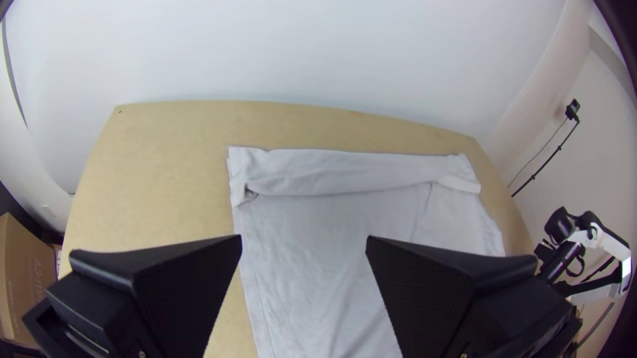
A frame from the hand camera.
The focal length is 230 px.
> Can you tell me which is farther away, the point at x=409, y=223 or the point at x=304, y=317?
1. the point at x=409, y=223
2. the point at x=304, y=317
1
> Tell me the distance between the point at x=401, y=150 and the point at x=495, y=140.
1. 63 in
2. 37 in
2
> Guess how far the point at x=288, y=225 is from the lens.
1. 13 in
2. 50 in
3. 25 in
1
